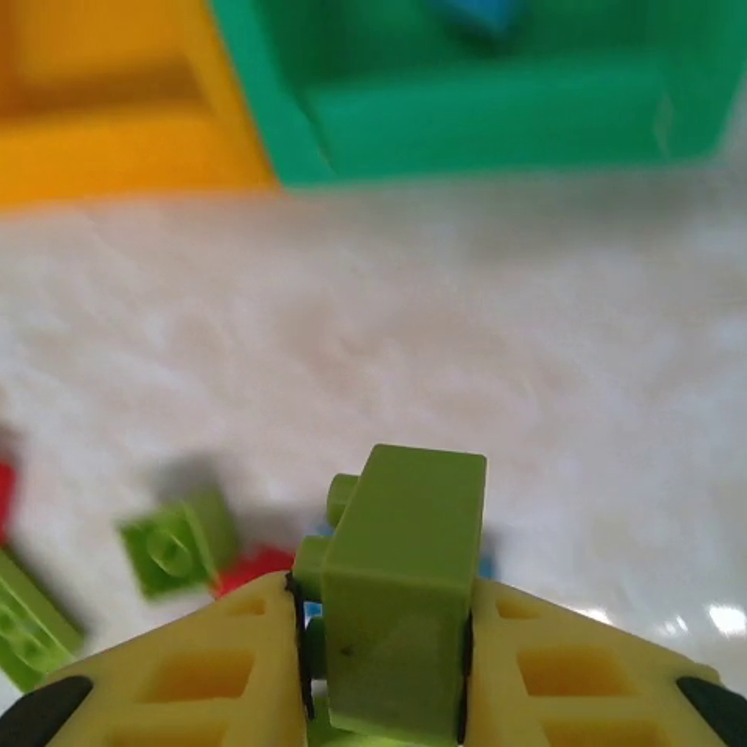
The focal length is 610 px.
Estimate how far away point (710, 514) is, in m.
0.197
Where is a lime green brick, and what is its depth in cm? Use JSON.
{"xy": [0, 606], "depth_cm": 24.7}
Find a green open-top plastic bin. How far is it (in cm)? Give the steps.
Location: (368, 89)
Opposite edges: (246, 92), (735, 92)
Apparent span = 735 − 246 = 489 px
Actual span ≈ 12.0 cm
Depth = focal length × actual span ÷ apparent span = 610 × 12.0 ÷ 489 = 15.0 cm
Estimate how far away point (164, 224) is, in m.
0.225
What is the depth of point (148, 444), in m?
0.237
